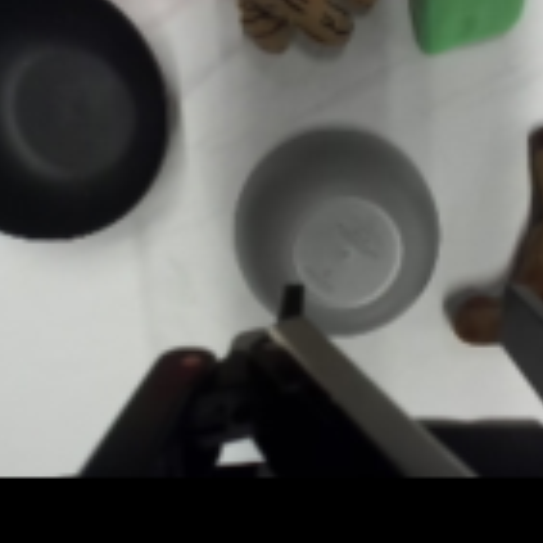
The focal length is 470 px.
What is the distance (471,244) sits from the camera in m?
0.399

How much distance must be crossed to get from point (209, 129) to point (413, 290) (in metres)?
0.210

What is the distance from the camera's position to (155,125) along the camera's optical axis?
1.198 ft

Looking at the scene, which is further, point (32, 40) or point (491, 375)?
point (491, 375)

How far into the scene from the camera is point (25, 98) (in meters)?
0.374

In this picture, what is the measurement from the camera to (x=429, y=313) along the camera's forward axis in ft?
1.371

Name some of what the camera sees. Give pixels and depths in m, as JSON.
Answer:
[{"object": "grey bowl", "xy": [340, 229], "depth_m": 0.335}, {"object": "brown toy", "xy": [306, 17], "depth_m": 0.295}, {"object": "black bowl", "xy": [32, 113], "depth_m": 0.377}]

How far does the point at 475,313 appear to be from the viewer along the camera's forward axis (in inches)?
14.82

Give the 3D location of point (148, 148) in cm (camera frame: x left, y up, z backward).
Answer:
(9.6, 9.8, -37.1)

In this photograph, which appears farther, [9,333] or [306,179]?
[9,333]

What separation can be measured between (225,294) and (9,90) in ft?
0.763

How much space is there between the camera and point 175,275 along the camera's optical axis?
0.414 metres

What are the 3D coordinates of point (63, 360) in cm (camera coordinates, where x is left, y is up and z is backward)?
(18.4, -7.8, -44.0)

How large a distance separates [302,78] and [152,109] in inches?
4.76

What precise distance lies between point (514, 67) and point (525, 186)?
0.100 meters

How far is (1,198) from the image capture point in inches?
14.32

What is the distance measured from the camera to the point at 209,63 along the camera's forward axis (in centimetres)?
36.4

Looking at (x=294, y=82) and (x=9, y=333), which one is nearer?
(x=294, y=82)
